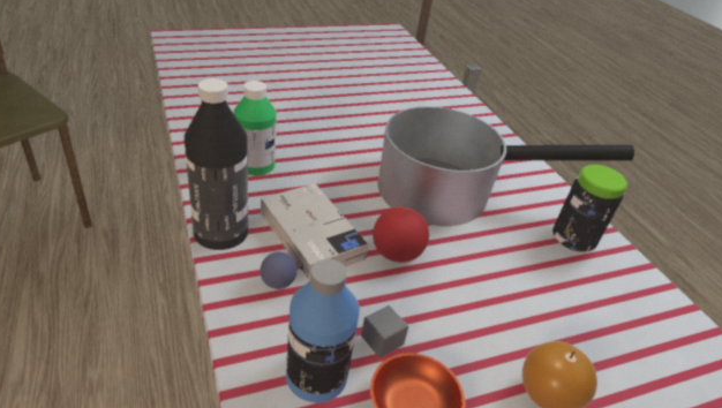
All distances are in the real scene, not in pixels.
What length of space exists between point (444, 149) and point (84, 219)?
156.8cm

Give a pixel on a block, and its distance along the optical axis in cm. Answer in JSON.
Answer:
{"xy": [384, 331], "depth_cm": 55.8}

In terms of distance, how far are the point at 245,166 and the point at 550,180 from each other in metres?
0.509

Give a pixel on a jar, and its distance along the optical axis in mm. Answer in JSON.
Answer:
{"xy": [589, 208], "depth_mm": 698}

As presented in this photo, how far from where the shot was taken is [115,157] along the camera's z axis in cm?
231.7

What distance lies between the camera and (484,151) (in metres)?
0.817

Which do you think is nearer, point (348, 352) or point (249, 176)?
point (348, 352)

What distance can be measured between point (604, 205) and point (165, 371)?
1318mm

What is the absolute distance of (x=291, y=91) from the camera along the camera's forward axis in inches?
39.78

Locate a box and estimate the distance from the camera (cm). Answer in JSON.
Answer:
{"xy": [313, 228], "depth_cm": 67.8}

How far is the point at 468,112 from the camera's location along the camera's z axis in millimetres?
1029

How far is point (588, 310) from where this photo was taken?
2.178 feet

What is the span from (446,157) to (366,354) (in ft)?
1.314

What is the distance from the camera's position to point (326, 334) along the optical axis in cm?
45.8

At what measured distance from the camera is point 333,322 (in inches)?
18.04

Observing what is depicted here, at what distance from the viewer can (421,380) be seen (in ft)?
1.808

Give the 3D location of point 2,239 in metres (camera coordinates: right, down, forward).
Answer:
(-1.257, 0.123, 1.871)

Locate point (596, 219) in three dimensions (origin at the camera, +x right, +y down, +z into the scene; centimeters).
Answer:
(30.3, 2.0, 70.5)

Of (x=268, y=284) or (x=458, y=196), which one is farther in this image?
(x=458, y=196)

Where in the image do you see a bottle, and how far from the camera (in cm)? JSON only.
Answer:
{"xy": [258, 127], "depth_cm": 74.4}

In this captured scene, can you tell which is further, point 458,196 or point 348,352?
point 458,196
